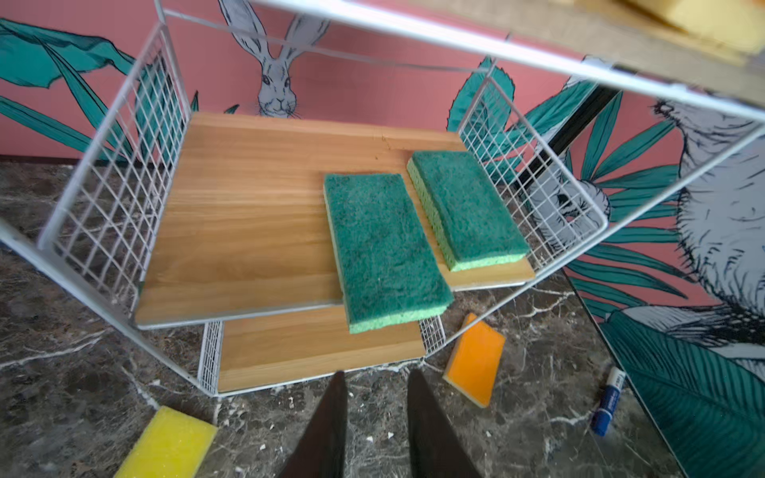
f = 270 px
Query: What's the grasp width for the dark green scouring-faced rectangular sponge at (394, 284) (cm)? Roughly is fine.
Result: Around 7 centimetres across.
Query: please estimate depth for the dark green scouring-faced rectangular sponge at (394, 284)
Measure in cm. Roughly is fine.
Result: Approximately 18 centimetres.
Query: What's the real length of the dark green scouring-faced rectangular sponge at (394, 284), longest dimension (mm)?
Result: I'd say 118 millimetres.
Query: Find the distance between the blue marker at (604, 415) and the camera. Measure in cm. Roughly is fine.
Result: Close to 43 centimetres.
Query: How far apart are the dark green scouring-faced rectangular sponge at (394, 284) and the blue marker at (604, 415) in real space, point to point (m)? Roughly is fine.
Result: 0.50 metres
